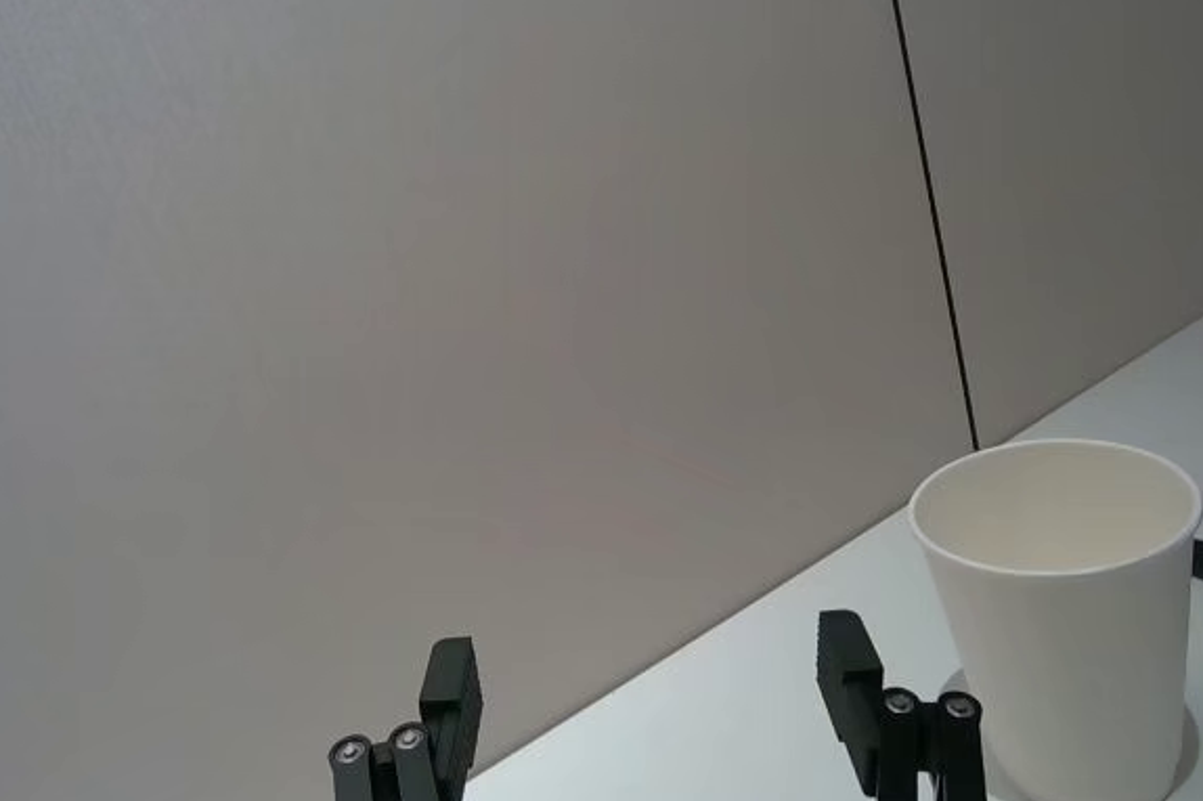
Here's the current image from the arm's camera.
Prompt: What is the real-world size of the cup located at (1057, 542) at its longest? Report lengths in millimetres.
Response: 126 millimetres

Prompt: What's the distance to the cup located at (1057, 542) from the camera position? Report lengths in millimetres.
Response: 312 millimetres

